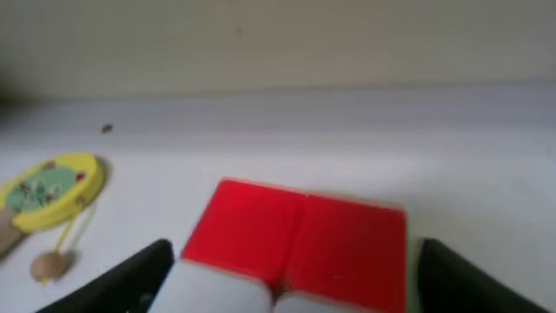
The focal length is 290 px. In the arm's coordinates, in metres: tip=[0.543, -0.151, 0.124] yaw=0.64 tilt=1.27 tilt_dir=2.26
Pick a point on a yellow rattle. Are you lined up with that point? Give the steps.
Yellow rattle: pixel (48, 186)
Going straight down, the gripper lands at: (287, 284)
Offset right in the image ≈ -0.138 m
Offset up in the image ≈ 0.052 m
Image right, in the arm's axes = (cos(yaw), sin(yaw)) = (cos(0.64), sin(0.64)) = (0.802, 0.597)
Image up, in the arm's axes = (-sin(yaw), cos(yaw)) = (-0.597, 0.802)
Move = offset right × image right + offset up × image up = -0.138 × (0.802, 0.597) + 0.052 × (-0.597, 0.802) = (-0.142, -0.041) m
Target = tip + move = (0.543, -0.151) + (-0.142, -0.041) = (0.401, -0.192) m
Distance to move = √((-0.142)² + (-0.041)²) = 0.148 m
Lined up (within 0.02 m)? 0.148 ≥ 0.02, so no
